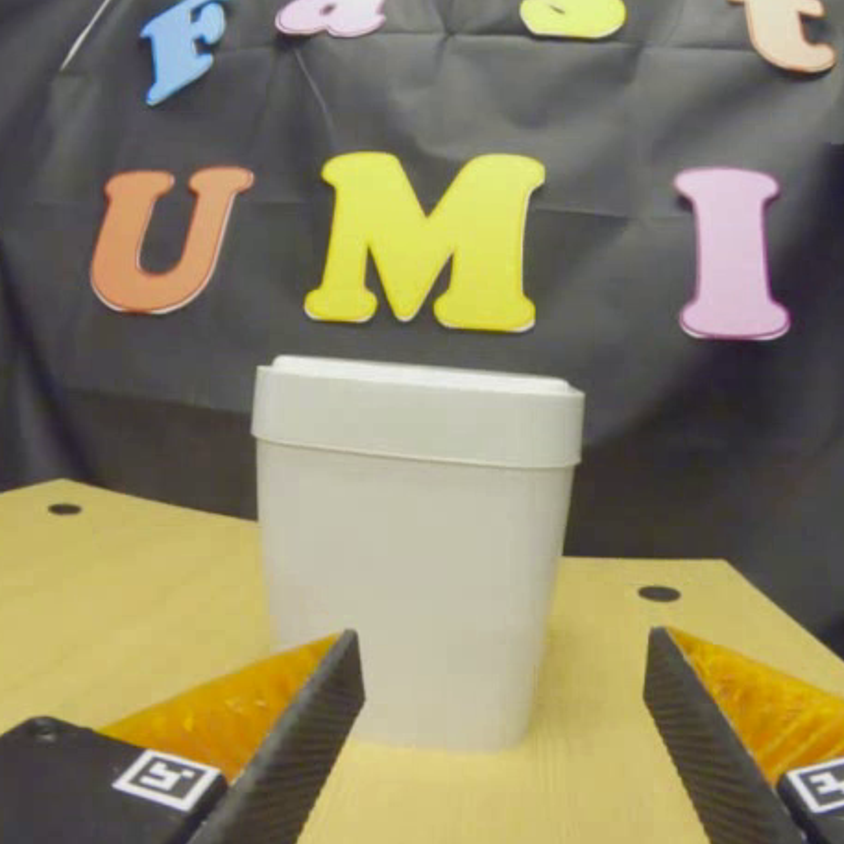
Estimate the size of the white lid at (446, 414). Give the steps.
Real size ≈ 18.4 cm
Opposite edges: (256, 399), (580, 426)
Apparent size = sqrt((580 - 256)^2 + (426 - 399)^2) = 325 px
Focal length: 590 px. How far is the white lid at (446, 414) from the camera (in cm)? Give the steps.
Depth = focal length * real size / apparent size = 590 * 18.4 / 325 = 33.4 cm
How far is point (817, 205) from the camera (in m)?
0.791
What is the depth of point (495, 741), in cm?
32.7
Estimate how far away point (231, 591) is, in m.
0.568
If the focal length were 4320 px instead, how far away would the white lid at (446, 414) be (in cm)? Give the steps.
Depth = focal length * real size / apparent size = 4320 * 18.4 / 325 = 244.6 cm
